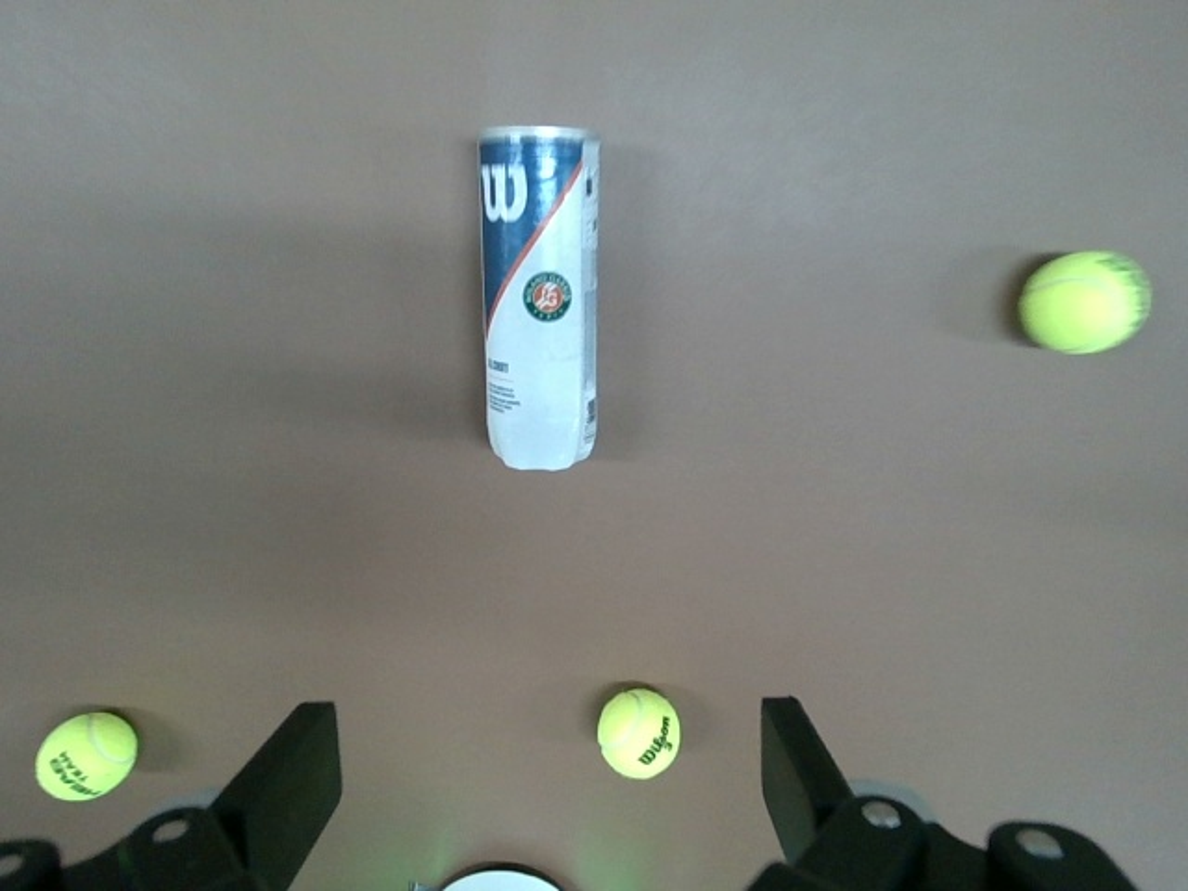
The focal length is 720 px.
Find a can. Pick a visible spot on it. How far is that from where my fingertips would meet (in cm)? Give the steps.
Where the fingertips would meet: at (550, 710), depth ≈ 16.4 cm
Can: at (541, 296), depth ≈ 43.5 cm
Forward = object depth - fingertip depth = 43.5 - 16.4 = 27.1 cm
Right of the fingertips ≈ -2.4 cm
Down from the fingertips ≈ -15.2 cm
Distance = √(forward² + right² + down²) = √(27.1² + (-2.4)² + (-15.2)²) = 31.2 cm
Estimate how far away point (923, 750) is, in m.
0.64
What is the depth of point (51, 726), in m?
0.62
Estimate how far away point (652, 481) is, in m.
0.55
